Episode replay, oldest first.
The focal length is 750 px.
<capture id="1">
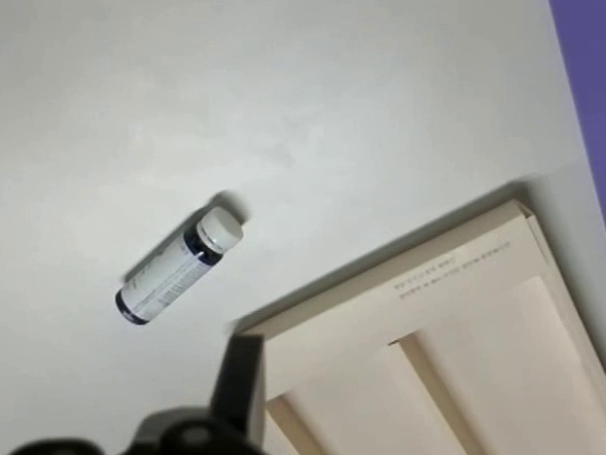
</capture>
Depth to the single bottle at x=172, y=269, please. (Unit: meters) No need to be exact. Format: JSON {"result_m": 0.40}
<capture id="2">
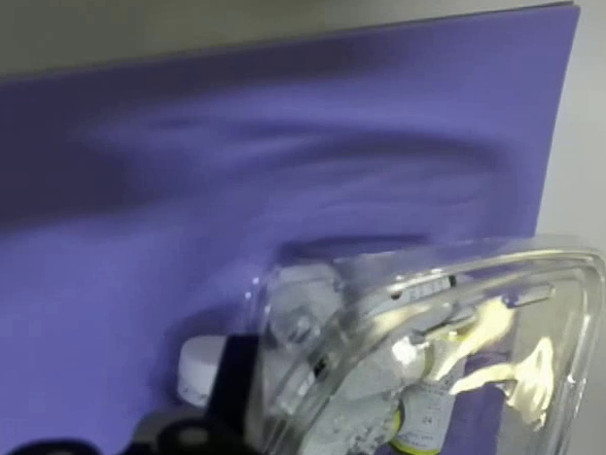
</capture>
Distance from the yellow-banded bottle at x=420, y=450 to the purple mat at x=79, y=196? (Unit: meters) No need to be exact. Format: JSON {"result_m": 0.19}
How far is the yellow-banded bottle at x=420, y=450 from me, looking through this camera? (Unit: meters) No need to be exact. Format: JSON {"result_m": 0.31}
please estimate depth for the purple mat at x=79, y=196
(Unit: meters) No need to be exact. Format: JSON {"result_m": 0.19}
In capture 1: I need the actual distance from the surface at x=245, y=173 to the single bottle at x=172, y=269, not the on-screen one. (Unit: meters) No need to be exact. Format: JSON {"result_m": 0.06}
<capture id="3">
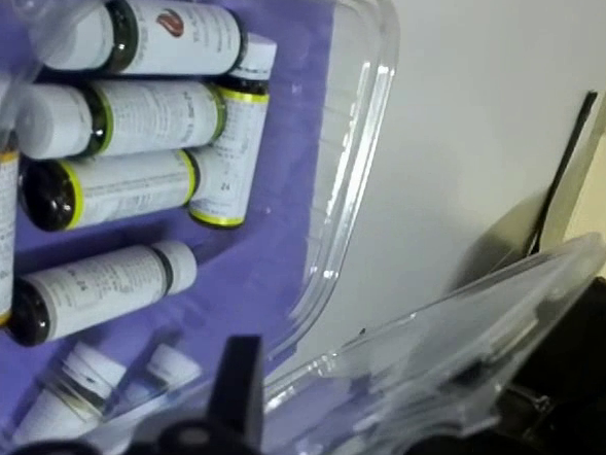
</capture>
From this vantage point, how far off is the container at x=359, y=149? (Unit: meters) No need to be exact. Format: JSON {"result_m": 0.45}
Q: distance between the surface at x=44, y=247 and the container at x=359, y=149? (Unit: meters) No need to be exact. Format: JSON {"result_m": 0.23}
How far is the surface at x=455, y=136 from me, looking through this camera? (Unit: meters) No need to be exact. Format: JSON {"result_m": 0.58}
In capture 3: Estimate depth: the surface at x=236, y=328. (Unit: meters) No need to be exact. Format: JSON {"result_m": 0.40}
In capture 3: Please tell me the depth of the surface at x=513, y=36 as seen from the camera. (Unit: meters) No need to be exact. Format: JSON {"result_m": 0.60}
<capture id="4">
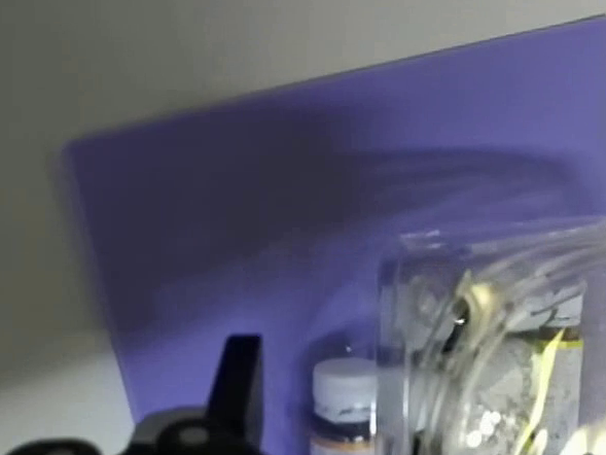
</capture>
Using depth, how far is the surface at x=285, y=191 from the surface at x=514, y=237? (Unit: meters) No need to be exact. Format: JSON {"result_m": 0.11}
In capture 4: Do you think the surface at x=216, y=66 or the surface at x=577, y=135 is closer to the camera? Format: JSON {"result": "surface at x=216, y=66"}
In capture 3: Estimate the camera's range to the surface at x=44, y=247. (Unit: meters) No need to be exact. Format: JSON {"result_m": 0.27}
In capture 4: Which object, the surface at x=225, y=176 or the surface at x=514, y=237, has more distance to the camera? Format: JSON {"result": "surface at x=514, y=237"}
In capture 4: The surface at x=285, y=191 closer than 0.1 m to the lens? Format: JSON {"result": false}
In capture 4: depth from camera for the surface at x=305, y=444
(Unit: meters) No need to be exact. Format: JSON {"result_m": 0.23}
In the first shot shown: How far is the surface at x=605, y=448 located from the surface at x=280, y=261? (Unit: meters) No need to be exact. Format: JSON {"result_m": 0.24}
